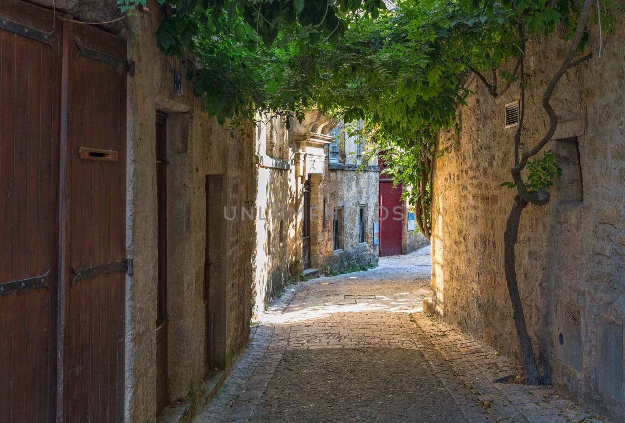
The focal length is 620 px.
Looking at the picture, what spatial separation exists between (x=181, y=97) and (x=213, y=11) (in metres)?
1.12

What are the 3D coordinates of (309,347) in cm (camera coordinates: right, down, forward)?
(-4, 165, 759)

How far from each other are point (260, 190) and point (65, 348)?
303 inches

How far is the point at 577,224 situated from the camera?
198 inches

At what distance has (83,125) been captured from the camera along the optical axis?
3.03 metres

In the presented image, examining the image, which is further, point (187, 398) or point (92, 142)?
point (187, 398)

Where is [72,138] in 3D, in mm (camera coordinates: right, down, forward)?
(-1131, -347, 2938)

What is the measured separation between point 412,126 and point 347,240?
9.99 metres

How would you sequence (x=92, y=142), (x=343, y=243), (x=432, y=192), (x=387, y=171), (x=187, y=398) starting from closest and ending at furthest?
(x=92, y=142)
(x=187, y=398)
(x=432, y=192)
(x=387, y=171)
(x=343, y=243)

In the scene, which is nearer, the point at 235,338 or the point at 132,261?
the point at 132,261

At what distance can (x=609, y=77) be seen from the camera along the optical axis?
4469mm

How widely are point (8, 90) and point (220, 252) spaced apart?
385 cm

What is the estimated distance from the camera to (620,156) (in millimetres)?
4363

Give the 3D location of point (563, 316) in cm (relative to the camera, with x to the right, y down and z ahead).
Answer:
(214, 90, 532)

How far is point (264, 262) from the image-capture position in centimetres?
1054

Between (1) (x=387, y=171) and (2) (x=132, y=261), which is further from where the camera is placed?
(1) (x=387, y=171)

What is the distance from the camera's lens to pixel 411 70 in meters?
5.13

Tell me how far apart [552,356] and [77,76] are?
4.56 meters

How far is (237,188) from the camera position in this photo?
22.7 feet

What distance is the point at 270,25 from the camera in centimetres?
350

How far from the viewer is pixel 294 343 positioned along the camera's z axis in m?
7.82

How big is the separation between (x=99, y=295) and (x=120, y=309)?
9.9 inches

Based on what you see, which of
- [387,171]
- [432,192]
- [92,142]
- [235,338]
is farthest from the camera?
[387,171]
